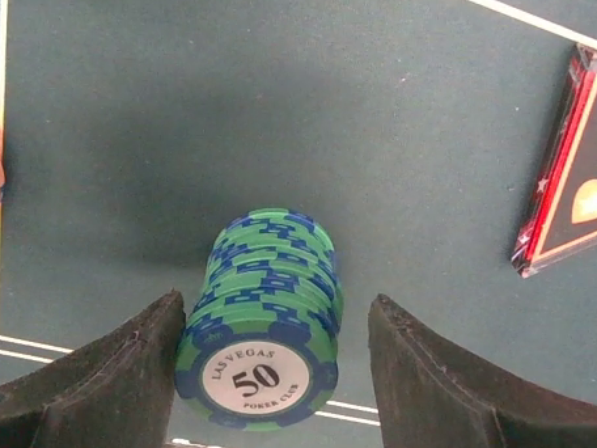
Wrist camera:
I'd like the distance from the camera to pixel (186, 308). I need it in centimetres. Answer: I'd say 17 centimetres.
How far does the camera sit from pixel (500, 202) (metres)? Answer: 0.16 metres or so.
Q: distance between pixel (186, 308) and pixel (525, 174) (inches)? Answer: Approximately 5 inches.
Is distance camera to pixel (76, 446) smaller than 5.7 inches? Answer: yes
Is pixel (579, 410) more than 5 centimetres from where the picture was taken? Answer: yes
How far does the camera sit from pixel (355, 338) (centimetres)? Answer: It's roughly 19 centimetres from the lens.
